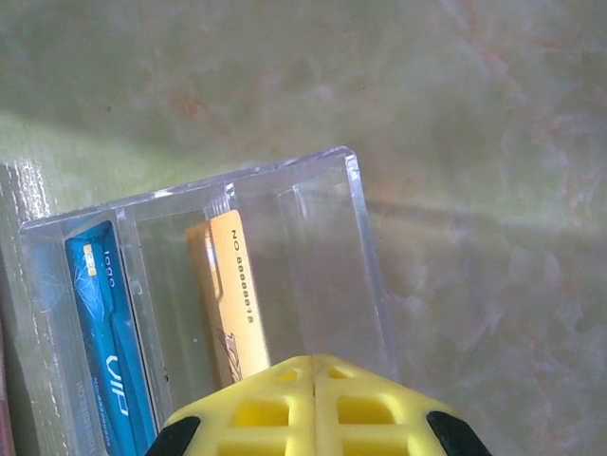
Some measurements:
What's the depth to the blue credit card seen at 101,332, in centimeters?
around 12.9cm

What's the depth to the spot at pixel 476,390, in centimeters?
around 15.9cm

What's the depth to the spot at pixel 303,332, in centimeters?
around 15.7cm

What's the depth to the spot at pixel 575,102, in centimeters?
around 16.2cm

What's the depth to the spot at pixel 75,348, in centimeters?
around 14.3cm

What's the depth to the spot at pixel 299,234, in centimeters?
around 15.8cm

